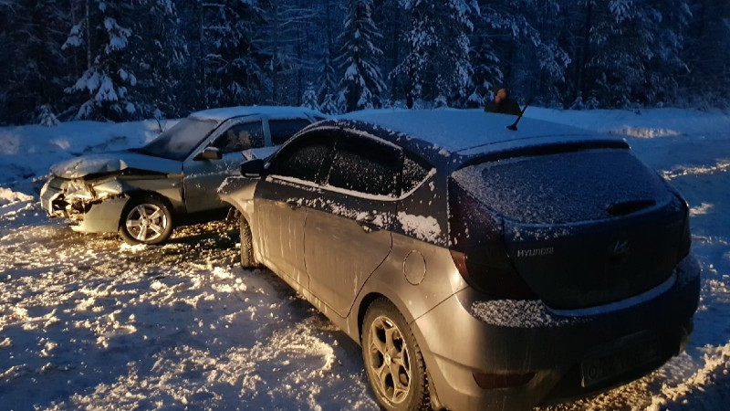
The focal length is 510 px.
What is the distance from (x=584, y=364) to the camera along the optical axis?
2619mm

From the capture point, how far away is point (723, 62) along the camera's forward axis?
39000mm

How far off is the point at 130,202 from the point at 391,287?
15.7ft

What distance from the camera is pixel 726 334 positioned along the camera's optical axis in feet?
13.2

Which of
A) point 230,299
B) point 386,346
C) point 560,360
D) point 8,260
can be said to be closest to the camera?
point 560,360

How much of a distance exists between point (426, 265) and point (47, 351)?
10.5 ft

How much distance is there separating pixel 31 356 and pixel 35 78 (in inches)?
867

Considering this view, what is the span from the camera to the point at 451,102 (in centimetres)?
3075

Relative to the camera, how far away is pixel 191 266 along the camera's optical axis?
5.98 meters

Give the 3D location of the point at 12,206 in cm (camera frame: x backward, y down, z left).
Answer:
(-864, 2, 600)

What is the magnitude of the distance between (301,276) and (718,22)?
46.7 meters

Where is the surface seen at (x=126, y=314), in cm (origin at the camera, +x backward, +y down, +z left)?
(-465, 100, 219)

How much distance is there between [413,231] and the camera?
286cm

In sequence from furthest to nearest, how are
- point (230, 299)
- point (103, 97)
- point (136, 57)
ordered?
point (136, 57)
point (103, 97)
point (230, 299)

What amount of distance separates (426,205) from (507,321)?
0.76 m

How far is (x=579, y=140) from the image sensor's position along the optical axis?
123 inches

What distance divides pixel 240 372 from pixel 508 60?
34085 millimetres

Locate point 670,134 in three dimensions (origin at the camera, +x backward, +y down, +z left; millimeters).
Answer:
(-21000, -2924, -12622)

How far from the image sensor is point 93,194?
6.32m

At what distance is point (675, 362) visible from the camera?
3656 mm

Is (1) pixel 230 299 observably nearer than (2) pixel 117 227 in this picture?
Yes

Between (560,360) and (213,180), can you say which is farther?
(213,180)

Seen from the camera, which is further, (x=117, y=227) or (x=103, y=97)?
(x=103, y=97)
